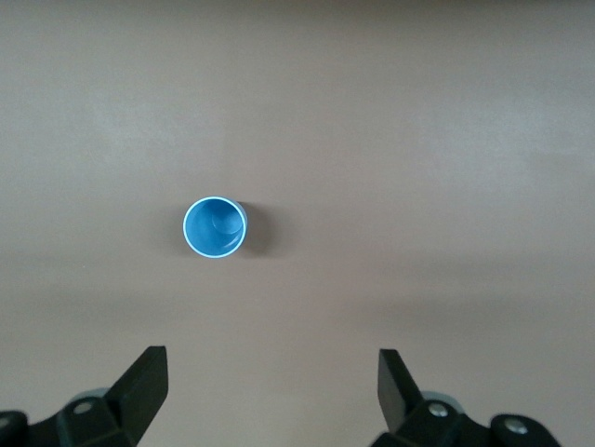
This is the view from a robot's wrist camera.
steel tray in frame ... N.
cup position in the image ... (x=215, y=227)
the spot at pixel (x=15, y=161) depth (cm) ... 55.0
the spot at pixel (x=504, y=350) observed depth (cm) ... 58.0
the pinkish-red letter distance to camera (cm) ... Not in view.
